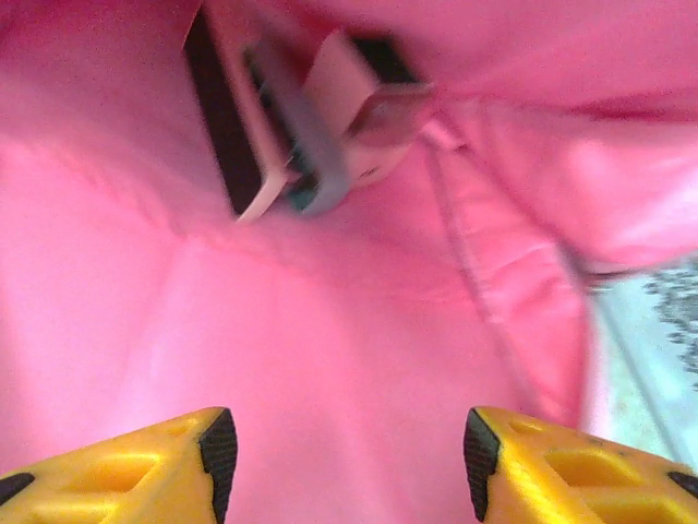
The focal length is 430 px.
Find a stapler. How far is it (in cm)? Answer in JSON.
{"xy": [321, 137], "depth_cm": 25.2}
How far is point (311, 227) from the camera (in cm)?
25.9
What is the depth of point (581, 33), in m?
0.19
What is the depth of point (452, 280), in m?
0.28
